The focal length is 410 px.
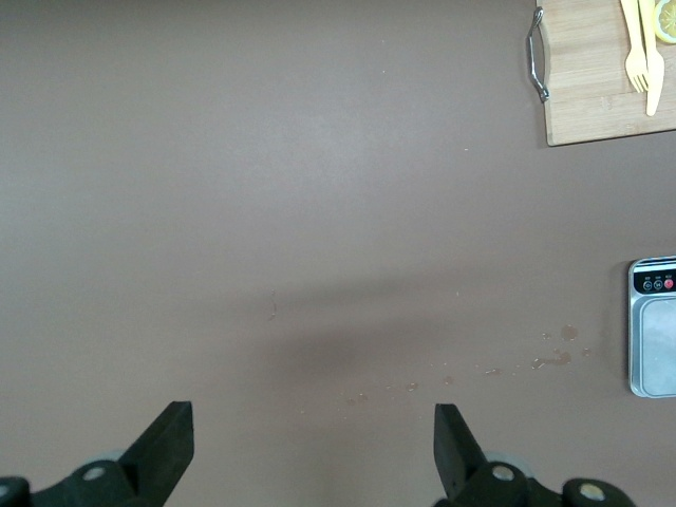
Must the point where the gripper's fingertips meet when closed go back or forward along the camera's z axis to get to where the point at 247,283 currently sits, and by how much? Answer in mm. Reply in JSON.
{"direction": "forward", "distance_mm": 420}

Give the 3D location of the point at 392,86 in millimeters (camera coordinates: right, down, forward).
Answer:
(69, -231, 547)

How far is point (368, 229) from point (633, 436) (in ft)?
1.676

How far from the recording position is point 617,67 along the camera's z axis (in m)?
0.534

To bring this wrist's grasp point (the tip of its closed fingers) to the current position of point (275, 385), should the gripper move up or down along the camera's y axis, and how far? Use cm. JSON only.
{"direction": "down", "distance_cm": 12.5}

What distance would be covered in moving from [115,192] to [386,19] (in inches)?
17.17

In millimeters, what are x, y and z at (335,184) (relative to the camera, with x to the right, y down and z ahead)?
(-8, -102, 565)

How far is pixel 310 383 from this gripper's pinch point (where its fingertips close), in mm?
458

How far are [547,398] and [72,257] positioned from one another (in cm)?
72.4

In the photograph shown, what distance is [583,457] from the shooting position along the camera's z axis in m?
0.619

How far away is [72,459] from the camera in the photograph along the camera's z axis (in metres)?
0.621

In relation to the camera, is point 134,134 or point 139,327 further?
point 139,327

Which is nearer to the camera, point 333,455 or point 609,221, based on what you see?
point 609,221

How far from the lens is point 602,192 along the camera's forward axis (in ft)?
1.856

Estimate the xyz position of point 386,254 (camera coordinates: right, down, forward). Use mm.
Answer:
(63, -6, 578)

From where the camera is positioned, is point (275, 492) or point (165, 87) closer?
point (165, 87)

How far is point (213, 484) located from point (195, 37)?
0.648 metres

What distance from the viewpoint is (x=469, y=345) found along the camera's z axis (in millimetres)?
596

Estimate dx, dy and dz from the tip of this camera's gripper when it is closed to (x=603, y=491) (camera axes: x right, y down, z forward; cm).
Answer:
(7.1, -0.8, -7.1)

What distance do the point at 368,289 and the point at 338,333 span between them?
0.077m

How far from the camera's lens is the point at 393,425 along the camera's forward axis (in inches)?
24.12

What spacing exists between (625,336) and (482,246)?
0.255 m

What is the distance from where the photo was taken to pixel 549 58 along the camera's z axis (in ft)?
1.756

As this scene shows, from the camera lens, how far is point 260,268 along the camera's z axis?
0.581 metres

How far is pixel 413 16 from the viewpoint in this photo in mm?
535
